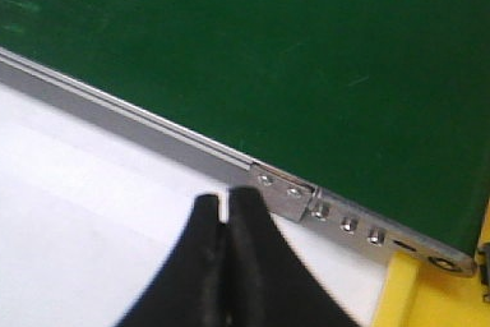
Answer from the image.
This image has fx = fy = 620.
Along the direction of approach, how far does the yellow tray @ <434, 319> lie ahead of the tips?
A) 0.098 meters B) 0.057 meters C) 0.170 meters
C) 0.170 meters
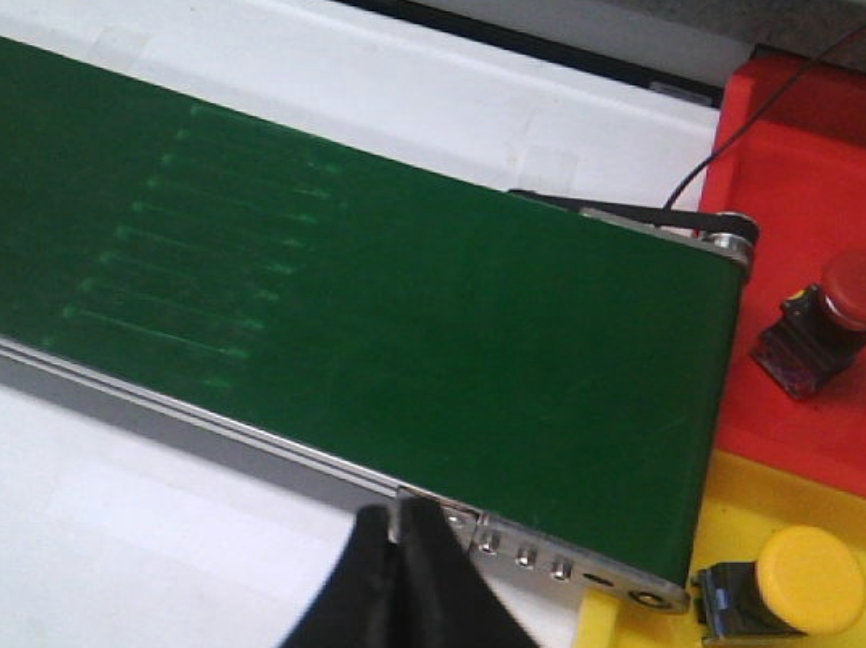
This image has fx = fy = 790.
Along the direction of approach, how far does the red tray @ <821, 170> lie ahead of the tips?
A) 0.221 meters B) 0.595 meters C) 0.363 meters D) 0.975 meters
C) 0.363 meters
